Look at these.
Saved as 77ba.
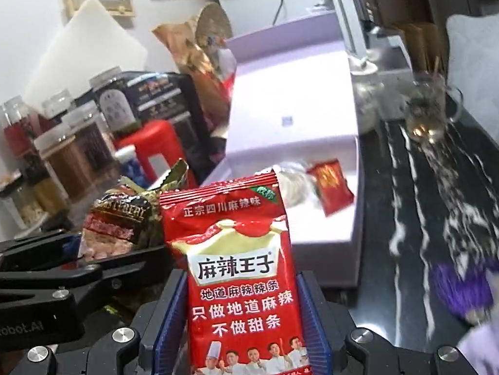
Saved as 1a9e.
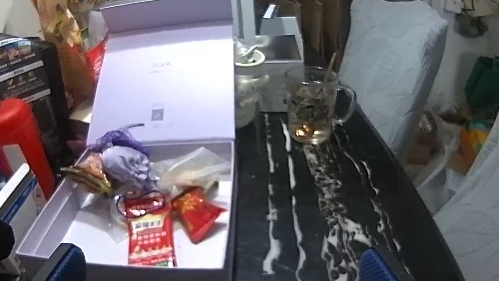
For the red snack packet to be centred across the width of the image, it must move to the right.
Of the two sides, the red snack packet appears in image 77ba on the right.
